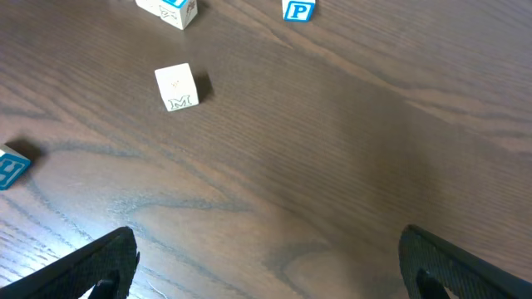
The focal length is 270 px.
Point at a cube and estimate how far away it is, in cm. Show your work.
Position in the image: (184, 12)
Edge pixels: (160, 14), (195, 14)
Size in pixels = 195 − 160 = 35 px
Actual size ≈ 3.6 cm
Depth = focal length × actual size ÷ size in pixels = 270 × 3.6 ÷ 35 = 27.8 cm
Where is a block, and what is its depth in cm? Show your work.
Position in the image: (174, 77)
Edge pixels: (171, 66), (182, 108)
Size in pixels = √((182 − 171)² + (108 − 66)²) = 43 px
Actual size ≈ 3.9 cm
Depth = focal length × actual size ÷ size in pixels = 270 × 3.9 ÷ 43 = 24.5 cm
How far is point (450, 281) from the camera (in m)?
0.066
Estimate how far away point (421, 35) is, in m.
0.337
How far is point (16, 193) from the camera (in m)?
0.221
